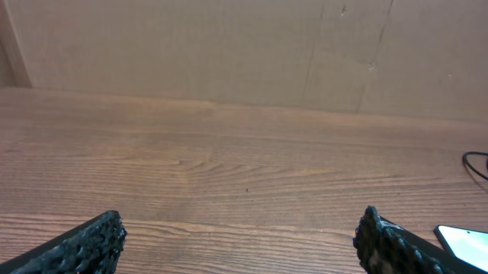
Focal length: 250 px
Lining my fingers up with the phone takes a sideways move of 26.3 centimeters to the right.
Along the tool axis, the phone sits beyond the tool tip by 13.9 centimeters.
